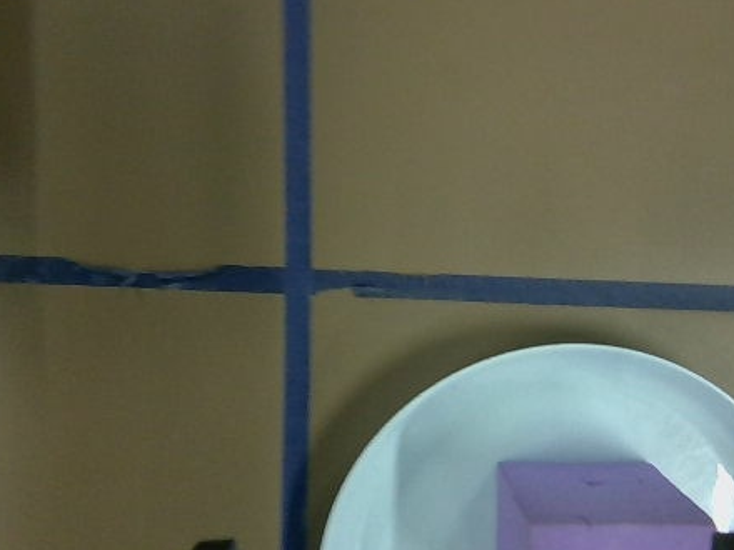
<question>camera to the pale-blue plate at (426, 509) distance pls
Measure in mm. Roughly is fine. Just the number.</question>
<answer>288</answer>
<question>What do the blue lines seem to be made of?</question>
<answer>Adhesive tape</answer>
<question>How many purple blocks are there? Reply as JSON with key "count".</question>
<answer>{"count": 1}</answer>
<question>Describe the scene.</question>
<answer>A brown surface is divided by two crossing strips of blue tape, one of them ragged in places. In the lower right, a pale round plate holds a purple block. The plate is cut off by the edge of the photo.</answer>
